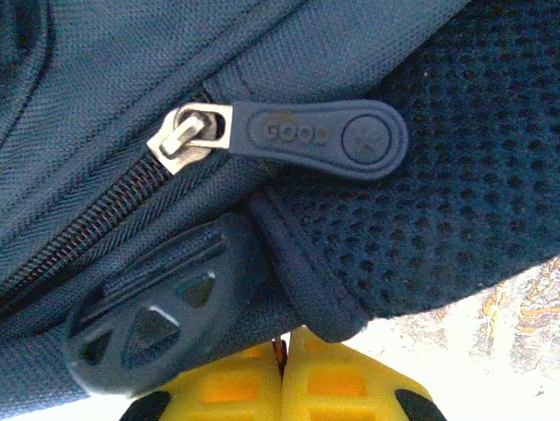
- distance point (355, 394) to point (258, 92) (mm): 61
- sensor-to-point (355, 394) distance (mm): 67
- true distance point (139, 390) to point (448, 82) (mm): 84
